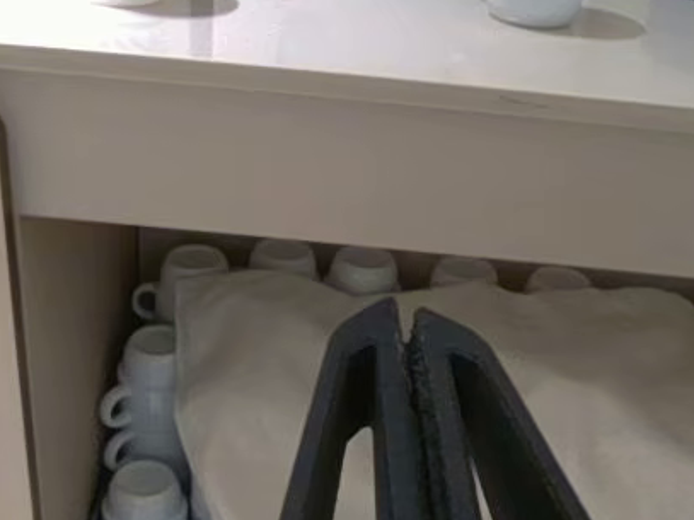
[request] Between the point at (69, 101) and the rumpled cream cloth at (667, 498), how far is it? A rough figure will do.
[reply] Roughly 542 mm in a straight line.
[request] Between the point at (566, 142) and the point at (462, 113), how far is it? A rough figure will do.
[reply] Roughly 60 mm in a straight line.
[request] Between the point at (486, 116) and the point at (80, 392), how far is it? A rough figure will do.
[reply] Roughly 430 mm in a straight line.
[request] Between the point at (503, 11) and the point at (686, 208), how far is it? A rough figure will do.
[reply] Roughly 178 mm in a straight line.
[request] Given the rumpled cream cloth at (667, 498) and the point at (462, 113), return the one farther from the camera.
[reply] The rumpled cream cloth at (667, 498) is more distant.
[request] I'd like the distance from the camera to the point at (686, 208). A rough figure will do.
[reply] Approximately 652 mm.
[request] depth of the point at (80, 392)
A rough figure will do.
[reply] The depth is 886 mm.
